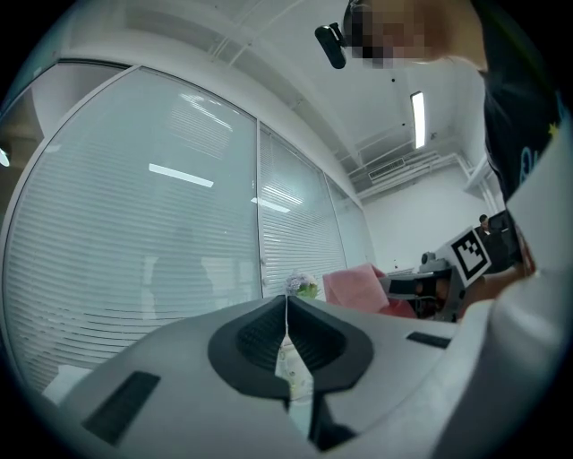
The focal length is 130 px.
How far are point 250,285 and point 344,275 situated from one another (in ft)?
1.567

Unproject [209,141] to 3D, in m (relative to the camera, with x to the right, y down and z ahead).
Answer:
(-0.417, -0.483, 0.597)

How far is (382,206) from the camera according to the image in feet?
10.149

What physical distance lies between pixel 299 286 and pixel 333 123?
9.022 feet

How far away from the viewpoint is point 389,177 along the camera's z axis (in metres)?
2.698

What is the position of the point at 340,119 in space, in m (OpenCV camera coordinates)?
(1.020, -2.054, 1.991)

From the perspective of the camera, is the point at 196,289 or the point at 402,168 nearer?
the point at 196,289

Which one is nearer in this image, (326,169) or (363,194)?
(326,169)

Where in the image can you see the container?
(292,366)

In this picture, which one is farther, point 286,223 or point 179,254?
point 286,223

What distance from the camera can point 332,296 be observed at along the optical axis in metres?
0.173

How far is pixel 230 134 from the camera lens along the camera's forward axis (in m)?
0.727

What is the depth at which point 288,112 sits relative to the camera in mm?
1721

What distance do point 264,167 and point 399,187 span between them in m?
3.757

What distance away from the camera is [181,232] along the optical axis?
41.6cm

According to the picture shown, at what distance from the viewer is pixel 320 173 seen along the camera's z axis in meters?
1.722

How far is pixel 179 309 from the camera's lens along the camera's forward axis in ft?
1.102

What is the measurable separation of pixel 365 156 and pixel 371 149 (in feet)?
0.761
